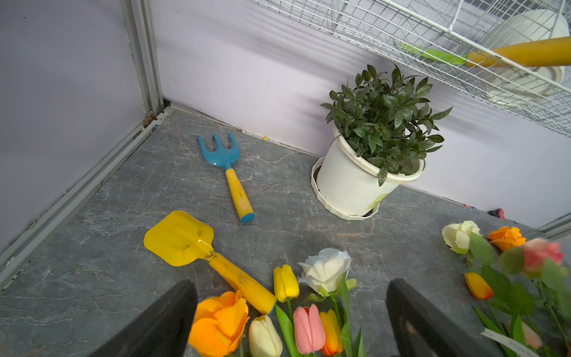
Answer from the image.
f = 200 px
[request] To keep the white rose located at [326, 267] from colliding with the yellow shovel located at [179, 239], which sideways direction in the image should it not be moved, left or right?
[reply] Left.
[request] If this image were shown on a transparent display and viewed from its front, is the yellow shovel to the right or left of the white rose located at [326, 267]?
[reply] Left.
